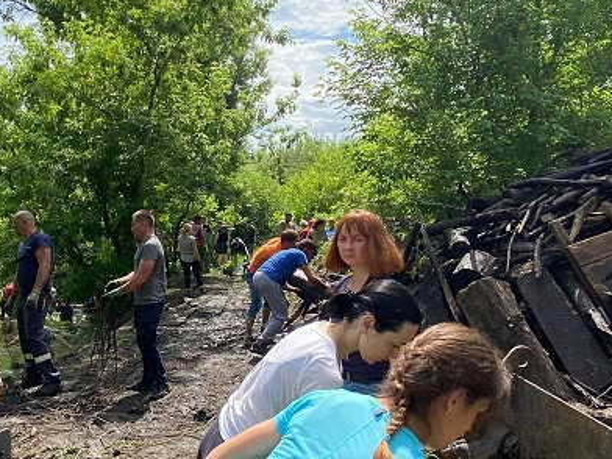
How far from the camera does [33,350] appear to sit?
23.4ft

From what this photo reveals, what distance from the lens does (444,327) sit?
1808 millimetres

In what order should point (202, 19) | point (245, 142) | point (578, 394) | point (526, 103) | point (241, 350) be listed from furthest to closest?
1. point (245, 142)
2. point (202, 19)
3. point (526, 103)
4. point (241, 350)
5. point (578, 394)

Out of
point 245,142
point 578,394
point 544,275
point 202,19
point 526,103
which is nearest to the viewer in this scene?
point 578,394

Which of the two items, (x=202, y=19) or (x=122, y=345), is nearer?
(x=122, y=345)

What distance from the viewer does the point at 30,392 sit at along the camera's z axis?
7130mm

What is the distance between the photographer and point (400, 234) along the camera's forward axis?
10.5 meters

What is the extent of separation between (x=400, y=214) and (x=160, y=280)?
5602mm

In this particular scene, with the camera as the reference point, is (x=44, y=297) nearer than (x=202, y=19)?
Yes

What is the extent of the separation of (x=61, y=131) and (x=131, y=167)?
1424 mm

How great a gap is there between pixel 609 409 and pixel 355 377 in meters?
2.11

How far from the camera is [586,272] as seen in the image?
6598 mm

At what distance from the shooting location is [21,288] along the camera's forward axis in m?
6.91

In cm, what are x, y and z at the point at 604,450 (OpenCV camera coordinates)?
(157, 118, 363)

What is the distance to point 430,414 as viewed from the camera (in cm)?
167

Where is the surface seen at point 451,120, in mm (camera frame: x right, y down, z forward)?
(2394, -1863, 11163)

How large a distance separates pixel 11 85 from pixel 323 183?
30.4 feet

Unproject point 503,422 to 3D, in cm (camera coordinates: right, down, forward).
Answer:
(131, 131, 454)

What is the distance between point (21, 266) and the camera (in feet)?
22.7

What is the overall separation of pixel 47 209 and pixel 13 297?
292 cm

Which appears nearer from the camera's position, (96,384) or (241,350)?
(96,384)

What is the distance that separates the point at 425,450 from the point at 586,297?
5152mm

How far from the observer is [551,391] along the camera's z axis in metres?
5.28
